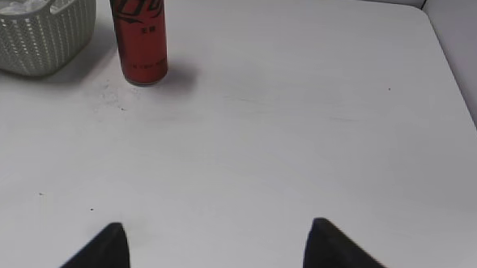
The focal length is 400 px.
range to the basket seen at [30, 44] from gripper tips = 378 mm.
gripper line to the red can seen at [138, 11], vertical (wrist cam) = 53 mm up.
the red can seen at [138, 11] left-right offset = 73 mm left.
